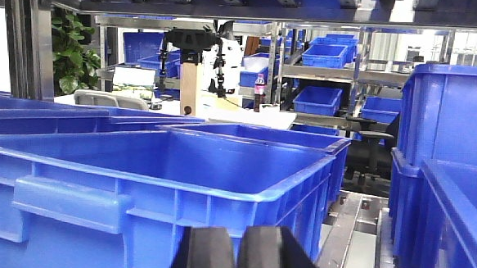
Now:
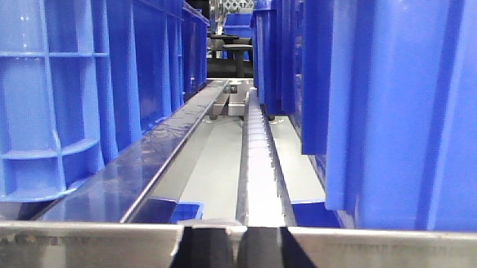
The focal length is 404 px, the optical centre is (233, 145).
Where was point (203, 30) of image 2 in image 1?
[344, 150]
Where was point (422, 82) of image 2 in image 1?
out of view
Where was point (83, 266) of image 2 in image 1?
out of view
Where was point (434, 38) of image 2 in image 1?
out of view
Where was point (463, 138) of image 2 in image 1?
out of view
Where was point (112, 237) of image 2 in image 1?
out of view
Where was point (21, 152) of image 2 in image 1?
out of view
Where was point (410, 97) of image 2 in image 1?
out of view
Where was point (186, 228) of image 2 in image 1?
on the gripper
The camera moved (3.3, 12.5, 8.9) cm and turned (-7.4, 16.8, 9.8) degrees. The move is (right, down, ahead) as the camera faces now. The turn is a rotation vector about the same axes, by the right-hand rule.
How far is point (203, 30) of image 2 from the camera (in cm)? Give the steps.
Same point in image 1: (344, 150)
Lens distortion: small
With the camera's turn undone = (344, 150) rotated by (7.4, -16.8, -9.8) degrees = (219, 90)
Disparity in y = 90 - 30 = 60 px
Pixels from centre = 90 - 145 = -55 px
Depth = (focal length * move down - pixels from centre * move ahead) / disparity = (404 * 12.5 - (-55) * 8.9) / 60 = (5050 - (-489.5)) / 60 = 5539.5 / 60 = 92.3 cm
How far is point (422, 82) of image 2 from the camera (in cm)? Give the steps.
Same point in image 1: out of view, so can't triangulate
Depth by eye ~ 17.9 cm
